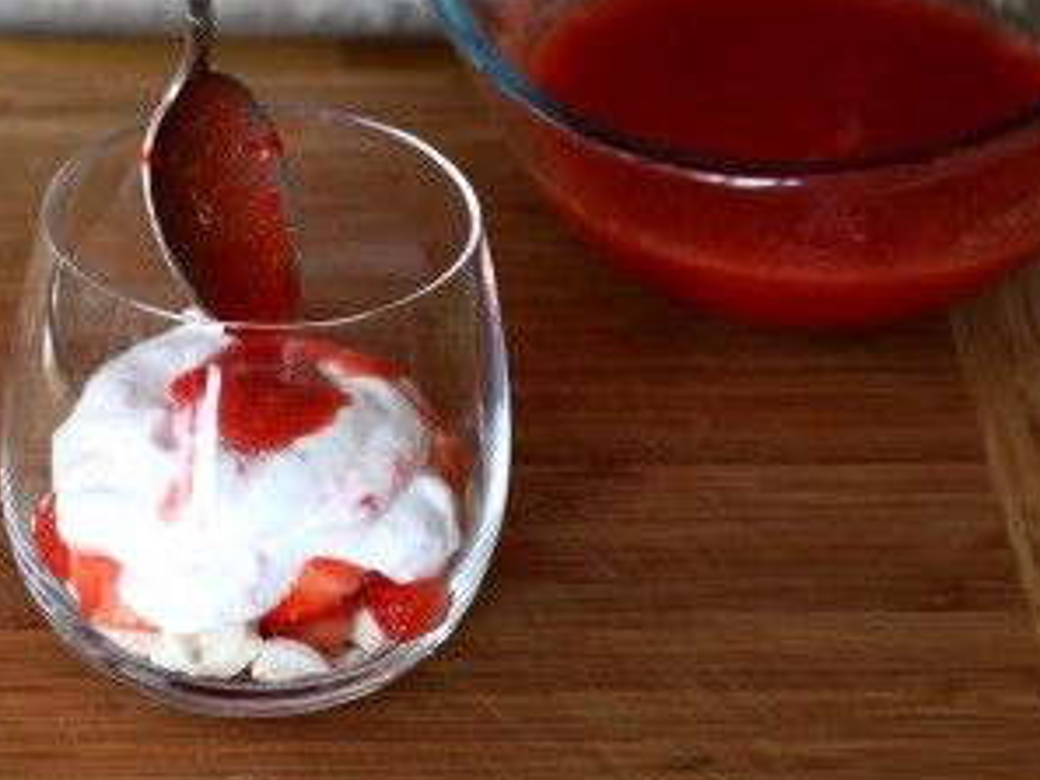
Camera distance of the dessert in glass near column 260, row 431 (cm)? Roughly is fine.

94 centimetres

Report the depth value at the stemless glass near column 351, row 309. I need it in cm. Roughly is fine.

100 centimetres

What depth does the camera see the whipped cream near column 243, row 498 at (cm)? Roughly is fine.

94 centimetres

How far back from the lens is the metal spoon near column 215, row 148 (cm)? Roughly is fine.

101 centimetres

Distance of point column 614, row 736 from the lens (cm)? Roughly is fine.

98 centimetres

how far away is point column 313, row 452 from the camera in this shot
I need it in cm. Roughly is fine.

94 centimetres

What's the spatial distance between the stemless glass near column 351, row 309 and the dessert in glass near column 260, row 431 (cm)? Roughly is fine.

7 centimetres

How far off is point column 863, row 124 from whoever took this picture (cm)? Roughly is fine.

107 centimetres

